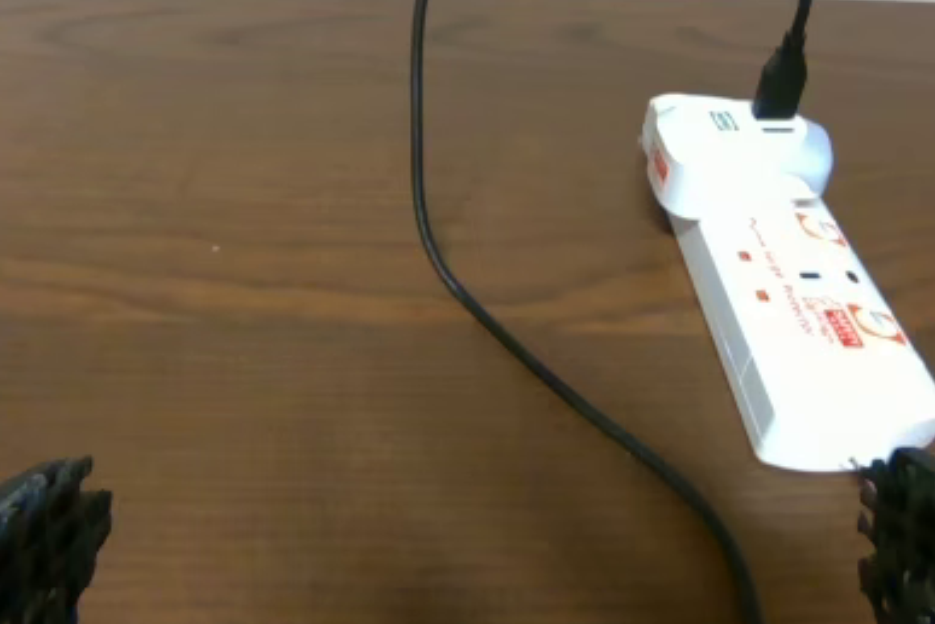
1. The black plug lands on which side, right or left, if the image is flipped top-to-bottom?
Right.
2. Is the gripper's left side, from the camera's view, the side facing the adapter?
No.
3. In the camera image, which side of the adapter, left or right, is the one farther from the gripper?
Right.
